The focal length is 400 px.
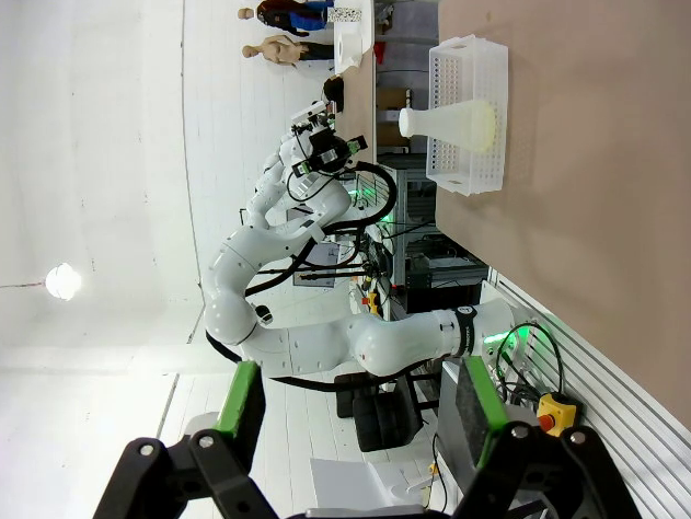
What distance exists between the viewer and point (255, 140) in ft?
13.85

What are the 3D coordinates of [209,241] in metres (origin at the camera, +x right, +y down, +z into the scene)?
(-1.567, -0.211, 4.401)

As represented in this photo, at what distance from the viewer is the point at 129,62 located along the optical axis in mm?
3600

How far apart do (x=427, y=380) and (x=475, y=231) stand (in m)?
2.73

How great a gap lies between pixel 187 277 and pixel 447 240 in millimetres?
3213

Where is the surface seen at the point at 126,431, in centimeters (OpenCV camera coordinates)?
(-163.5, 128.0, 244.8)

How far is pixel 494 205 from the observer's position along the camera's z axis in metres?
0.72

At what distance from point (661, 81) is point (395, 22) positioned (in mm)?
3897

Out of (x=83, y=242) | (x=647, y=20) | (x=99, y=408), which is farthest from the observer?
(x=83, y=242)

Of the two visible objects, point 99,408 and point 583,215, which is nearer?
point 583,215

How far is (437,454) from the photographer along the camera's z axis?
124.7 cm

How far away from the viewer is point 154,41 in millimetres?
3599

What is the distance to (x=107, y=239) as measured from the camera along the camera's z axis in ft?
13.39

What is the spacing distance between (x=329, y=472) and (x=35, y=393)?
10.032ft

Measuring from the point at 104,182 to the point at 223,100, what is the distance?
5.449 ft

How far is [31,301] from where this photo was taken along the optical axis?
3.91 meters

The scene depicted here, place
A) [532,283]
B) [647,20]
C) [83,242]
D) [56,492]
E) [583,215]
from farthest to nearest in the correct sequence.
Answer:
[83,242]
[56,492]
[532,283]
[583,215]
[647,20]

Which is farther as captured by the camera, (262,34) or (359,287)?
(262,34)

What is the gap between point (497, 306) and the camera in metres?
0.90

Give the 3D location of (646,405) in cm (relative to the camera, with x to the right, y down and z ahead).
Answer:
(48.7, 23.4, 47.7)

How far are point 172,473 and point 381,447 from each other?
2575 millimetres

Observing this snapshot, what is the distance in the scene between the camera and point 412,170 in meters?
1.85

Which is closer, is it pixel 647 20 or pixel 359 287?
pixel 647 20
